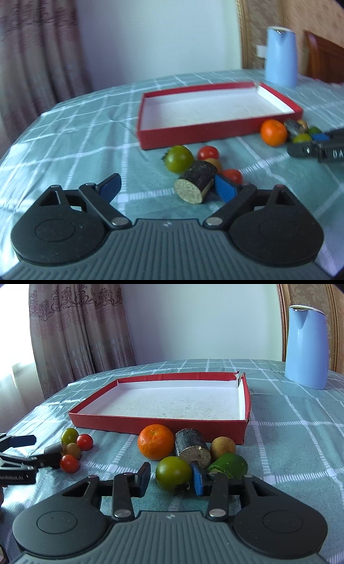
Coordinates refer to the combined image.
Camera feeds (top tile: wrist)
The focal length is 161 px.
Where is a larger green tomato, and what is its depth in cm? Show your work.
Location: (179, 159)
Edges: (167, 169), (188, 149)
Size in the image = √((188 − 167)² + (169 − 149)²) = 29 px
Physical size ≈ 3.5 cm
Distance from the camera = focal length × physical size ÷ size in the image = 161 × 3.5 ÷ 29 = 19.4 cm
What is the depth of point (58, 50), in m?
0.855
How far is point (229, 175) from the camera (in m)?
0.155
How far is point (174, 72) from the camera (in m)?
1.165
